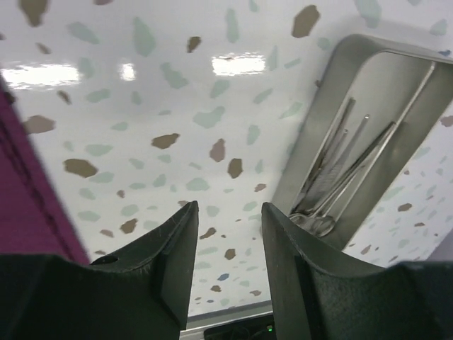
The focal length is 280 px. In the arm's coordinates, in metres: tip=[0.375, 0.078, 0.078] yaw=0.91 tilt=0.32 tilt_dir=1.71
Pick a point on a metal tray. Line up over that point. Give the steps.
Metal tray: at (398, 83)
Spot straight below the gripper: (209, 143)
Error right in the picture ≈ 0.143 m
Error up in the picture ≈ 0.035 m
Picture right, in the arm's axes = (cos(yaw), sin(yaw)) = (cos(0.91), sin(0.91)) = (0.614, 0.790)
Picture up, in the arm's axes = (-sin(yaw), cos(yaw)) = (-0.790, 0.614)
Move = error right × picture right + error up × picture up = 0.143 × (0.614, 0.790) + 0.035 × (-0.790, 0.614) = (0.060, 0.134) m
Target = tip + move = (0.375, 0.078) + (0.060, 0.134) = (0.435, 0.212) m
Distance to move = √(0.060² + 0.134²) = 0.147 m
Lined up to begin with (within 0.02 m)? 0.147 ≥ 0.02, so no
